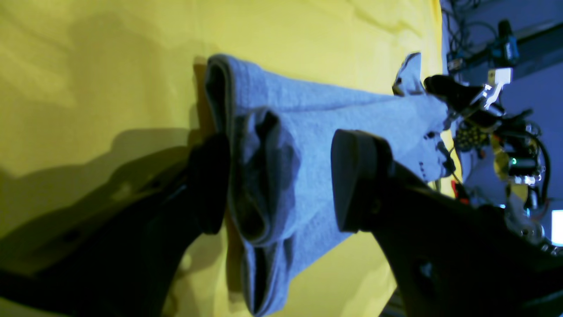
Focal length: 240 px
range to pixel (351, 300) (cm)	25.7
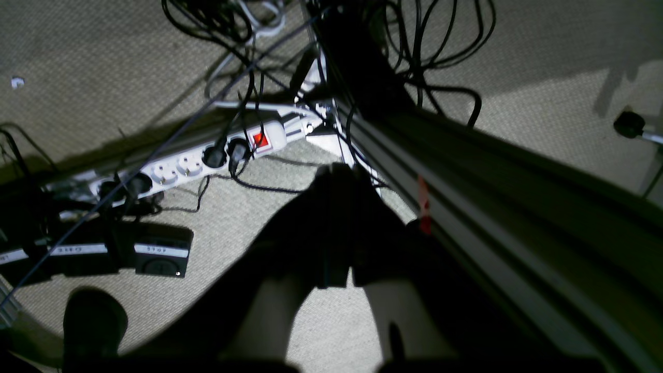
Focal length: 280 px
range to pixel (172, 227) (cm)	45.1
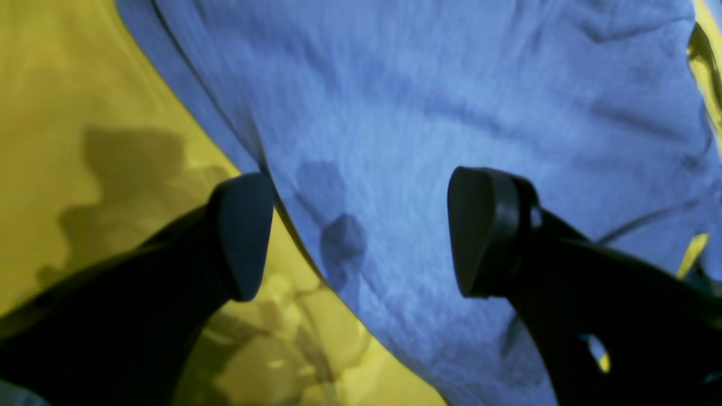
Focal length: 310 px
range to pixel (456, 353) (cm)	23.1
